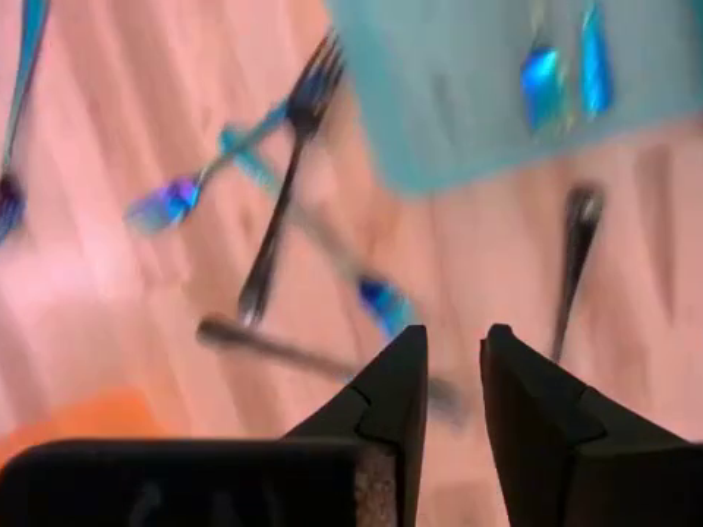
The teal tray at (434, 50) is the goal: which vertical direction on screen gets the fork handle at (258, 284) there? up
Gripper stays still; the fork handle at (258, 284) moves. Left or right in the image to align? right
On the image's horizontal axis, does the teal tray at (434, 50) fall left or right of the fork handle at (258, 284)? right
Is advancing the gripper 5 inches enough to take its fingertips past the fork handle at (258, 284)? Yes or no? no
